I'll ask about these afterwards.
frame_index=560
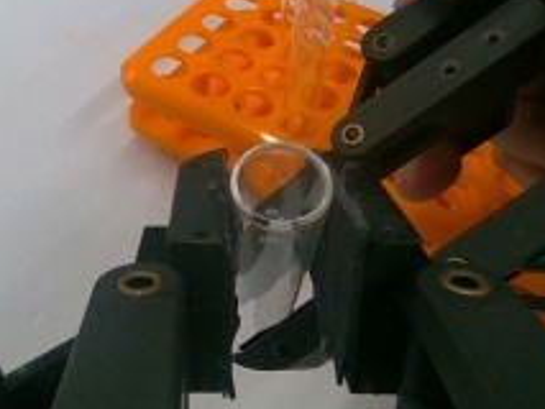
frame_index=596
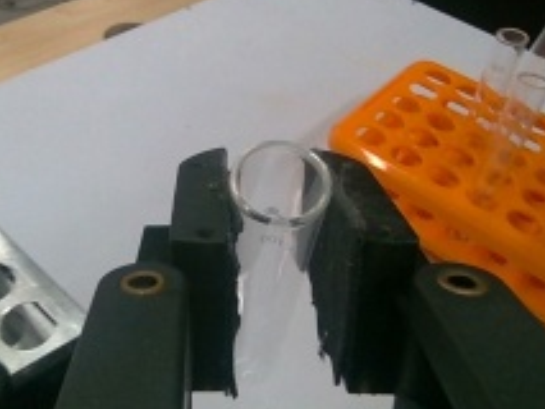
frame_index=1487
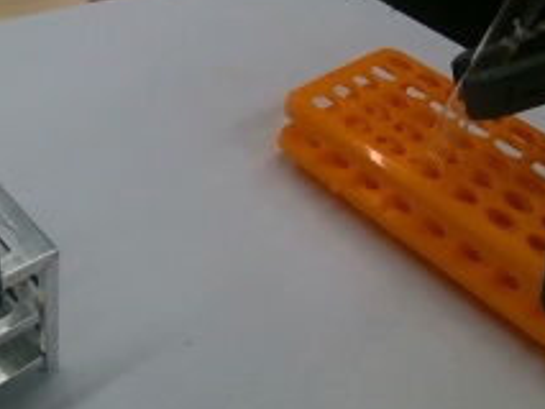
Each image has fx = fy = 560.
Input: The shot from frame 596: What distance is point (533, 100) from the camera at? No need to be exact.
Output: 262 millimeters
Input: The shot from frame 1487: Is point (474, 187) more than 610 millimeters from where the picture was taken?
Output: no
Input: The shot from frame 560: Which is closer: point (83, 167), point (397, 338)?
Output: point (397, 338)
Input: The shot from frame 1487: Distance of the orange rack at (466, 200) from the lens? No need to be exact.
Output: 304 millimeters
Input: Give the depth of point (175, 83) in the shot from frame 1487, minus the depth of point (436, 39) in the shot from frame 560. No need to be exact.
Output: 267 millimeters
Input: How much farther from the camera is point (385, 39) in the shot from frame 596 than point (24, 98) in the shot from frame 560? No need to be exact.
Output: 207 millimeters
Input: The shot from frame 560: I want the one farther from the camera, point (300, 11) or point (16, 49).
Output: point (16, 49)
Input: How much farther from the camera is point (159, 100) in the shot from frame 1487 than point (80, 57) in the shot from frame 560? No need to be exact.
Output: 49 millimeters
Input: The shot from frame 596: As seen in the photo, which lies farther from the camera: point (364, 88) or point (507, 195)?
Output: point (364, 88)
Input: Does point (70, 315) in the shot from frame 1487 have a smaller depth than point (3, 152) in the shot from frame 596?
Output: yes
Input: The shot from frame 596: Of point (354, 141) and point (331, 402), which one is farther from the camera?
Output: point (354, 141)
